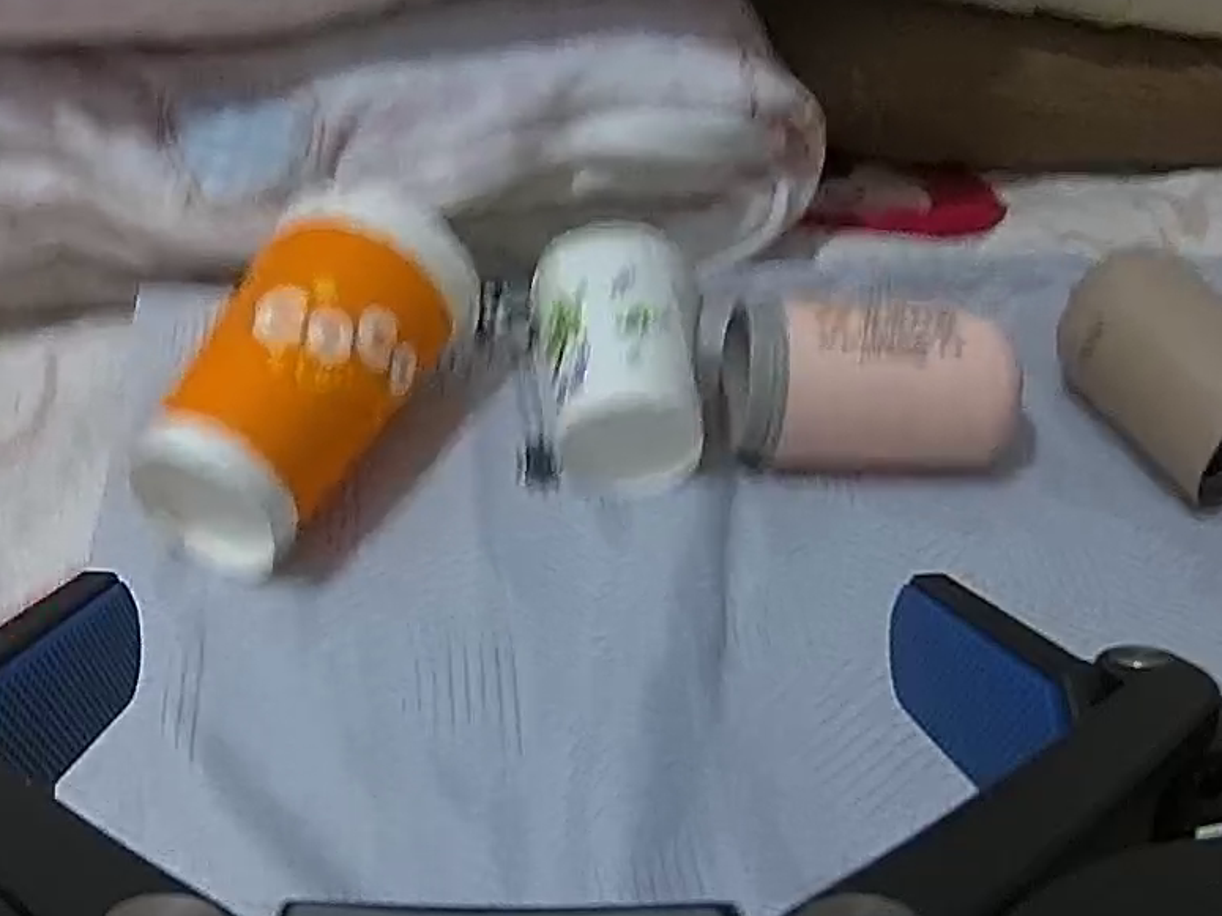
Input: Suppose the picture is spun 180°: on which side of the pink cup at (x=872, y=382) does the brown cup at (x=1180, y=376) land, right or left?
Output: Left
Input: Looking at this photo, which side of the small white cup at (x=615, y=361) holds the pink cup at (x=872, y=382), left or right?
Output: Right
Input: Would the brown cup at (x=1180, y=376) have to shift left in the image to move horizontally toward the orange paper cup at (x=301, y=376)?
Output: Yes
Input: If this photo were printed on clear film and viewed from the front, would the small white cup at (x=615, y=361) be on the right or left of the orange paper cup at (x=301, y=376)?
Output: Right
